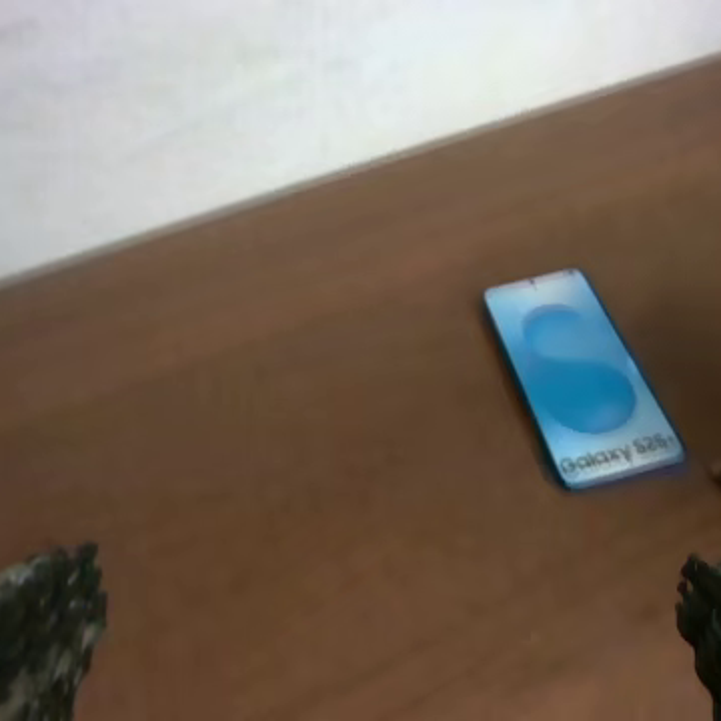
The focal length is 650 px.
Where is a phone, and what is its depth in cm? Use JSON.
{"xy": [605, 427], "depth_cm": 38.2}
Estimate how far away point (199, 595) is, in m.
0.347
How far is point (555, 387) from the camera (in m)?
0.403
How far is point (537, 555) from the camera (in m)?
0.347
